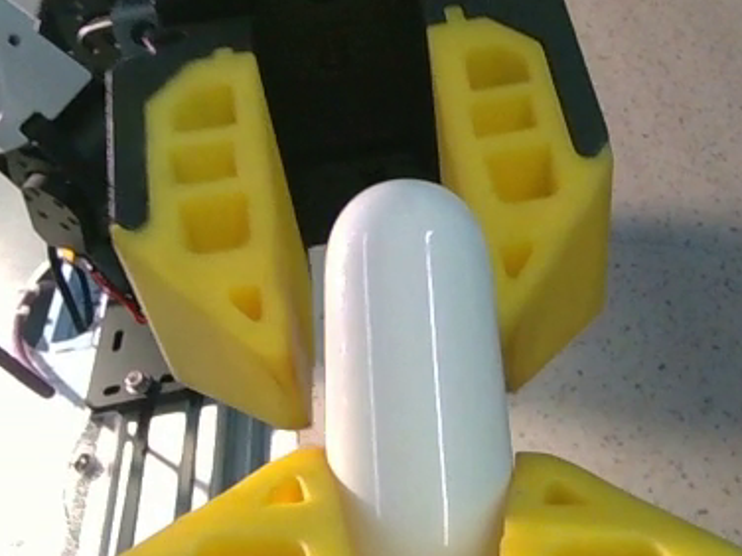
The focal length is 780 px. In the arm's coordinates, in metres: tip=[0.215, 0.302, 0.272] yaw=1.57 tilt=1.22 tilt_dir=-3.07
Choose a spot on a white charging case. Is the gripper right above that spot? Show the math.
White charging case: at (409, 387)
Where the gripper would land: (432, 503)
Gap right in the image ≈ 0.002 m
Gap up in the image ≈ 0.005 m
Image right, in the arm's axes = (cos(yaw), sin(yaw)) = (cos(1.57), sin(1.57)) = (0.001, 1.000)
Image up, in the arm's axes = (-sin(yaw), cos(yaw)) = (-1.000, 0.001)
Move = gap right * image right + gap up * image up = 0.002 * (0.001, 1.000) + 0.005 * (-1.000, 0.001) = (-0.005, 0.002) m
Target = tip + move = (0.215, 0.302) + (-0.005, 0.002) = (0.210, 0.304) m
Distance to move = sqrt((-0.005)^2 + 0.002^2) = 0.005 m
Lined up (within 0.02 m)? 0.005 < 0.02, so yes
